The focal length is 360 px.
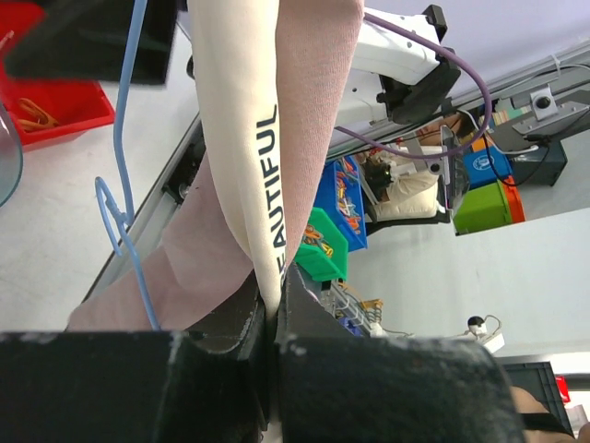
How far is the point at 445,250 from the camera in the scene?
2581 mm

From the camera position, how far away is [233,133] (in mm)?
86

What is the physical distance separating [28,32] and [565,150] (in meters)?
3.410

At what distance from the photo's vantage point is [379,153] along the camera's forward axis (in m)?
1.623

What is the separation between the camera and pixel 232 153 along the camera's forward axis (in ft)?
0.303

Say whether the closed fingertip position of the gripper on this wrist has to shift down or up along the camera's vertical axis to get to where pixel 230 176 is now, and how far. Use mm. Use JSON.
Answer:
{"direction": "up", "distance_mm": 30}

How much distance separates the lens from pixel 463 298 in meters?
2.307

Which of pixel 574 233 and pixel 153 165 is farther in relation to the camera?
pixel 574 233

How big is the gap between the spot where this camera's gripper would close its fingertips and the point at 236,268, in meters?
0.019

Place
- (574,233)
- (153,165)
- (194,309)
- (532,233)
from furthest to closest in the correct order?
1. (532,233)
2. (574,233)
3. (153,165)
4. (194,309)

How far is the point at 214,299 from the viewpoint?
0.517ft

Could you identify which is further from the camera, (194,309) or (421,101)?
(421,101)

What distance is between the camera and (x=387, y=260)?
9.075 ft

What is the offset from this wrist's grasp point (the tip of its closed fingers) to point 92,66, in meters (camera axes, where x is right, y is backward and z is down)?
(-0.103, -0.044, -0.102)

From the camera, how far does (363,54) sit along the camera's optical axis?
1.272 ft

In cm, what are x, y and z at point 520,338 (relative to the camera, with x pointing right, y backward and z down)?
(126.8, -200.0, 62.8)

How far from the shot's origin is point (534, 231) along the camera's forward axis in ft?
7.667

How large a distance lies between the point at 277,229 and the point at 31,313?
1.257 ft

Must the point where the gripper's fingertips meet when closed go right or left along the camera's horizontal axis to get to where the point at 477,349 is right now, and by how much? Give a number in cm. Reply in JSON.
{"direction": "right", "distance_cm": 2.2}

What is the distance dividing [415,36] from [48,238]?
0.456 m

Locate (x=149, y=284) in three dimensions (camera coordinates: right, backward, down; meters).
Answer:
(-0.070, -0.176, 0.029)

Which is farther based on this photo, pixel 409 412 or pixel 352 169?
pixel 352 169

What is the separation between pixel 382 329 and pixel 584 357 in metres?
1.404

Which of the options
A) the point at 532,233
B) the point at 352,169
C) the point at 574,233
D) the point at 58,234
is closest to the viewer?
the point at 58,234

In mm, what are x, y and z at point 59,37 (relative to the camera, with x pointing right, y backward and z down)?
(-114, -174, -91)

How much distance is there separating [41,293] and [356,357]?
443mm

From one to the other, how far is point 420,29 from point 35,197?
0.466 metres
